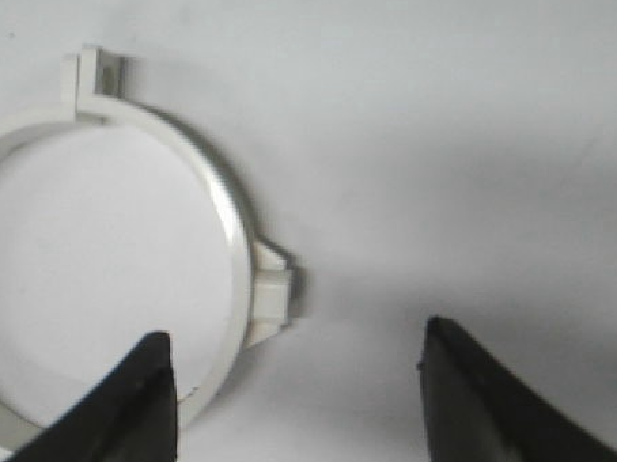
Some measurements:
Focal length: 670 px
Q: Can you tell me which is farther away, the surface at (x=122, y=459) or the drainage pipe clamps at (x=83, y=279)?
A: the drainage pipe clamps at (x=83, y=279)
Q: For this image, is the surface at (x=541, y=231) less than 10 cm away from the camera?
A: no
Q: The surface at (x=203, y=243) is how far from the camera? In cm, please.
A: 22.9 cm
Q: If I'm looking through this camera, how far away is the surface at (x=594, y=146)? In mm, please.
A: 214 mm
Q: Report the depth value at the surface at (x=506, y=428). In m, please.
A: 0.082 m
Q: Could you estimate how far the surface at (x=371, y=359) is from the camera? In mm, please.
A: 227 mm
